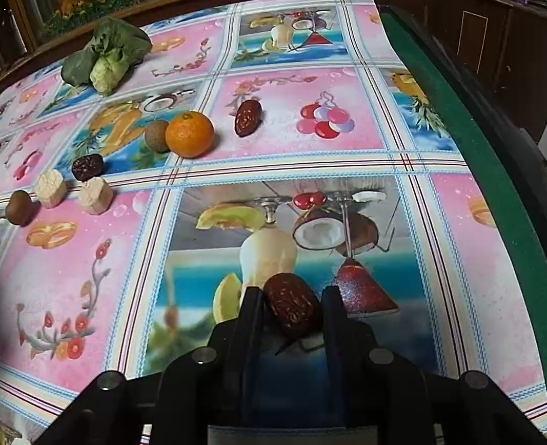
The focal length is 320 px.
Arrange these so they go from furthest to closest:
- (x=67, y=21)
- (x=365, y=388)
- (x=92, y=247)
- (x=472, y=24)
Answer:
(x=67, y=21) > (x=472, y=24) > (x=92, y=247) > (x=365, y=388)

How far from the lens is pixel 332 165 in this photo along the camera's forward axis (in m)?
0.18

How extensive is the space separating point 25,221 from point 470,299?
285 mm

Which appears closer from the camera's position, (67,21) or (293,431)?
(293,431)

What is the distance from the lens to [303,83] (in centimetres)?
24.6

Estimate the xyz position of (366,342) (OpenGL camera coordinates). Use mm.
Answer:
(26, -34, -82)

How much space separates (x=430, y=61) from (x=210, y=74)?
0.22 meters

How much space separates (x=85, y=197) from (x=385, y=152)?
187 millimetres

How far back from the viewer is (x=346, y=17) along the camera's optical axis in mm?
311

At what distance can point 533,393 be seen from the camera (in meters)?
0.08

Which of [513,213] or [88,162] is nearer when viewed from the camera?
[513,213]

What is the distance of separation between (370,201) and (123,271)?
13.2 centimetres

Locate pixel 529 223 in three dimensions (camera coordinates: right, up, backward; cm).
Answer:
(14.1, -0.1, -13.3)

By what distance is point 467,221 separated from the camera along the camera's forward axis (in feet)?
0.46

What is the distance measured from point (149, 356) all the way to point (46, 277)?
0.305 ft

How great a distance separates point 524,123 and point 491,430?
148.2 cm

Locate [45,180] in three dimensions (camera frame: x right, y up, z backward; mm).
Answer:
(-168, 30, -187)

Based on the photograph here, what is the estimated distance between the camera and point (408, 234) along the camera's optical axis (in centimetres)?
14.1

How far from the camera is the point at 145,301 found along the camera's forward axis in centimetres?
13.7

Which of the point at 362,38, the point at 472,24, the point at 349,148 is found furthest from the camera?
the point at 472,24

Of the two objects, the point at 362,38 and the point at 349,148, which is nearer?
the point at 349,148

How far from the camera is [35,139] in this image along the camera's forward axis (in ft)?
0.90

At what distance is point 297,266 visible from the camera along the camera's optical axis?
0.14 meters
